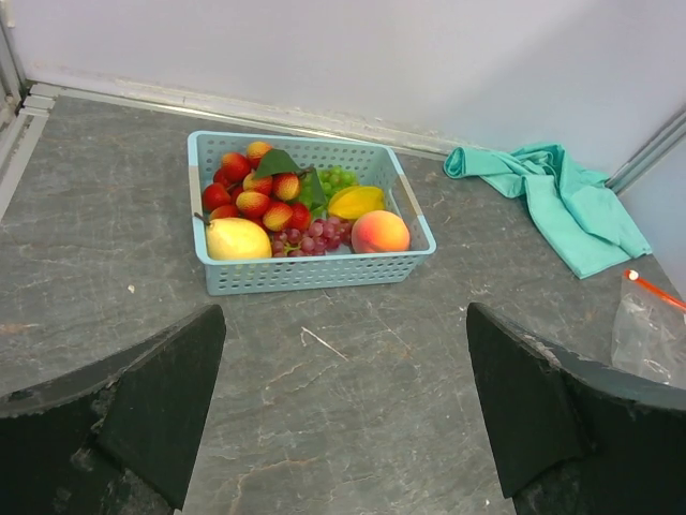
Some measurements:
Which is further off, the lemon at (238, 239) or pixel (242, 137)?
pixel (242, 137)
Am I right that pixel (129, 482) is closer to the camera than pixel (427, 366), or not? True or false?
true
Pixel (284, 498) or pixel (148, 72), which one's closer?
pixel (284, 498)
Which one is more distant from the lens: pixel (398, 113) or pixel (133, 160)?
pixel (398, 113)
I need the actual distance from the lemon at (238, 239) to pixel (398, 113), not the on-screen one.
17.8 inches
how far is pixel (284, 498) from pixel (133, 160) in real life
18.9 inches
Between pixel (427, 366) and pixel (242, 137), how far is it?
15.1 inches
Taking depth into account, what's the distance between pixel (129, 482) and pixel (148, 72)?
28.4 inches
